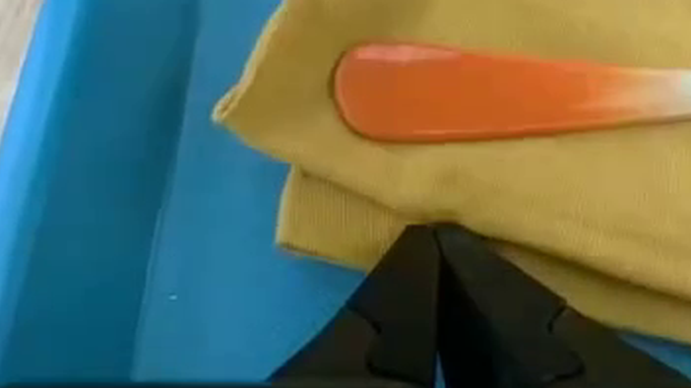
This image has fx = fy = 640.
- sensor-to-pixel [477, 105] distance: 4.5 inches
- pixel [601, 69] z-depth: 4.5 inches
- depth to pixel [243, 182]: 4.9 inches
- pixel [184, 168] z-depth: 5.1 inches
